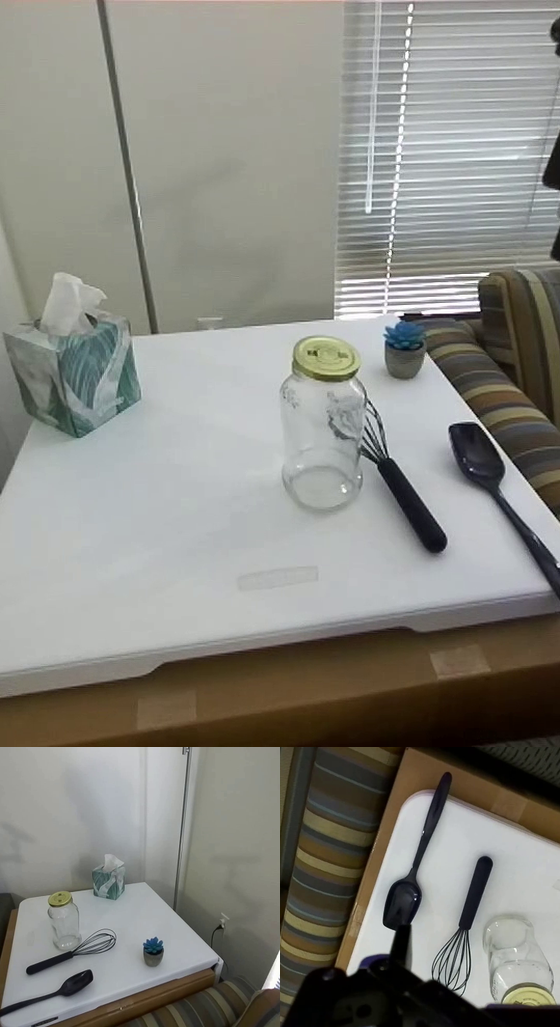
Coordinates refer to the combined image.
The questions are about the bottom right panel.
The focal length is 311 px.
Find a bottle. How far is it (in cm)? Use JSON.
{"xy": [519, 959], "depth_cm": 44.9}
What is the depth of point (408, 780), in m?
0.482
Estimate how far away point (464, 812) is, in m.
0.461
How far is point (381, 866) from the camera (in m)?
0.507
